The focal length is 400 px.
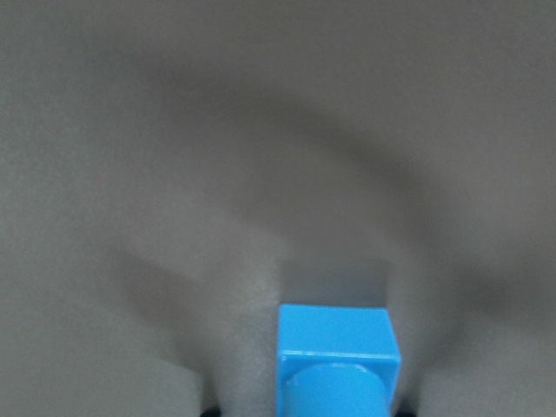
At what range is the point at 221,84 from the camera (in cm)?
9.1

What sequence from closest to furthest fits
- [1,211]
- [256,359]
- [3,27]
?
[3,27] → [1,211] → [256,359]

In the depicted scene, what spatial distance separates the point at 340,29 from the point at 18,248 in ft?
0.345

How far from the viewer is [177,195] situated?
0.105 meters

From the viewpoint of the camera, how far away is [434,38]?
8.5 cm

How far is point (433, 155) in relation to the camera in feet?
0.319

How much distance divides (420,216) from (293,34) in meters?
0.056

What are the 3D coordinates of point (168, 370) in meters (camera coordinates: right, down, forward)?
(-0.038, 0.055, 0.139)

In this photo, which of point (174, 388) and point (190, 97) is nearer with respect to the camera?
point (190, 97)

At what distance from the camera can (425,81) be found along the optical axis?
0.089 metres

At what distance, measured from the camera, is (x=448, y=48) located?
0.086 m

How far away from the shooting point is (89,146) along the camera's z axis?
3.93 inches

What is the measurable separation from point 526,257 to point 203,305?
0.306 feet

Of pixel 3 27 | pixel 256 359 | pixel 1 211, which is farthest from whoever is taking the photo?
pixel 256 359

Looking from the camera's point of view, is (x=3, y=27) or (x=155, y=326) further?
(x=155, y=326)

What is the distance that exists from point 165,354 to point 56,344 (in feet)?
0.120

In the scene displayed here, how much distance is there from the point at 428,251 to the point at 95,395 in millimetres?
127

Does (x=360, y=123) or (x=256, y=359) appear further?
(x=256, y=359)

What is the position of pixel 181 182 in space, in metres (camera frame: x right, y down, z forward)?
(-0.025, -0.007, 0.104)

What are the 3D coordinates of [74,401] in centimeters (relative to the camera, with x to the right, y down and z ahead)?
(-7.6, 7.1, 14.9)

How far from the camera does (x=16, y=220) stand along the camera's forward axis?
11.1 centimetres

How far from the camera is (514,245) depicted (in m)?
0.109

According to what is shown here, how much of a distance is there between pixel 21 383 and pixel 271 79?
0.141 metres
